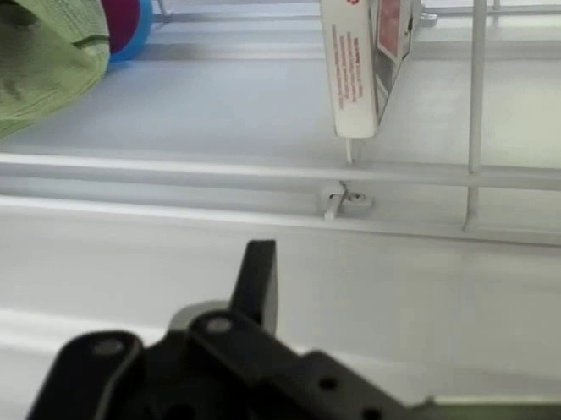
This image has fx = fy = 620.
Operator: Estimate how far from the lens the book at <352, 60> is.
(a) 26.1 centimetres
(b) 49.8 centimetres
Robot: (a) 26.1 centimetres
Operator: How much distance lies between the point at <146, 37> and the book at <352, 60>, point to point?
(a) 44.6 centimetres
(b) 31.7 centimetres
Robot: (b) 31.7 centimetres
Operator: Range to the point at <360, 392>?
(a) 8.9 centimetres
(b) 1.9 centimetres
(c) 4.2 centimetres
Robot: (a) 8.9 centimetres
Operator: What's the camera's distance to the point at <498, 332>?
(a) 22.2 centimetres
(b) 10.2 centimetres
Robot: (a) 22.2 centimetres
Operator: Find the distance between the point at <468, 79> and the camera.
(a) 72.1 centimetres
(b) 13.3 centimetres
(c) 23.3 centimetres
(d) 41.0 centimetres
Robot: (d) 41.0 centimetres
